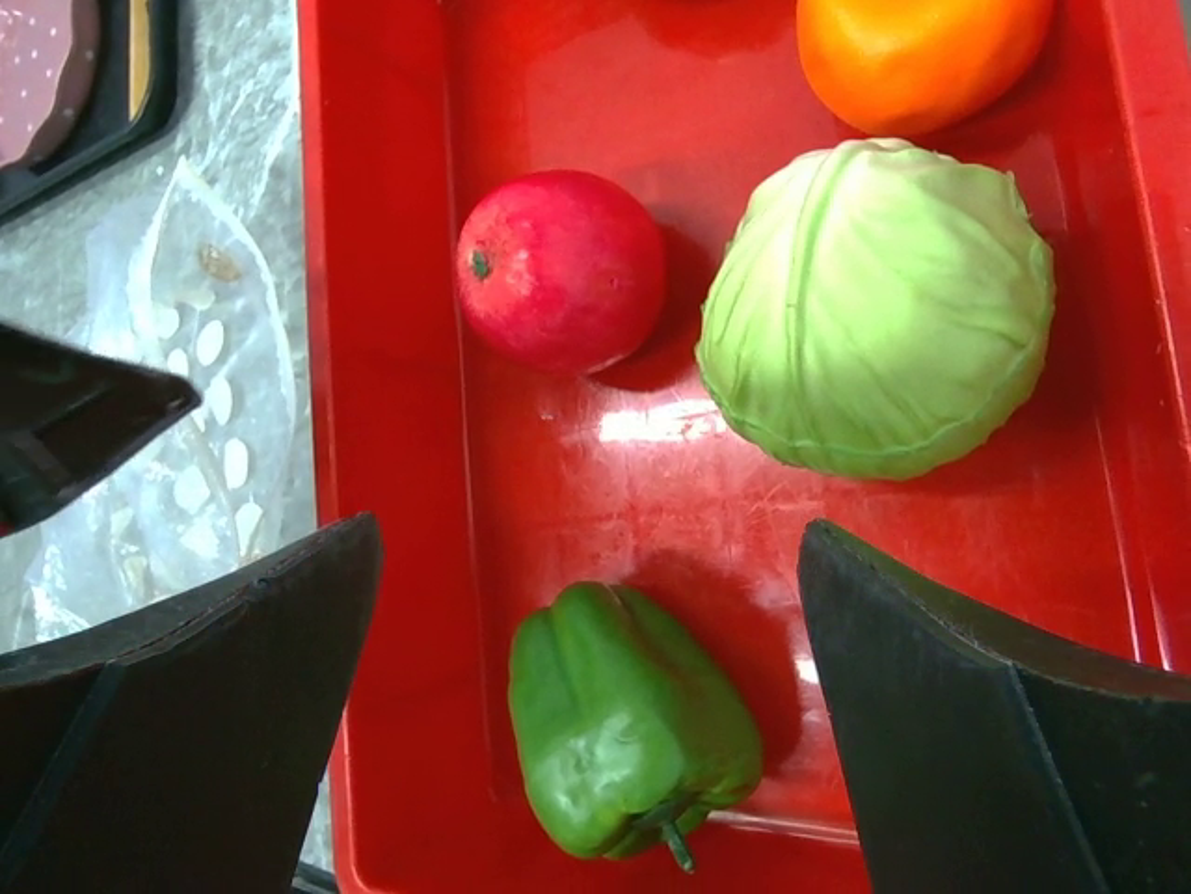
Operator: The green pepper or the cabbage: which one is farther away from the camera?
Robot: the green pepper
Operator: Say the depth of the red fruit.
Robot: 9.8 inches
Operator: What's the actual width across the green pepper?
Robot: 3.7 inches
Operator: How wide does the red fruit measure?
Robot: 3.0 inches
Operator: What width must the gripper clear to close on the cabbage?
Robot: 3.5 inches
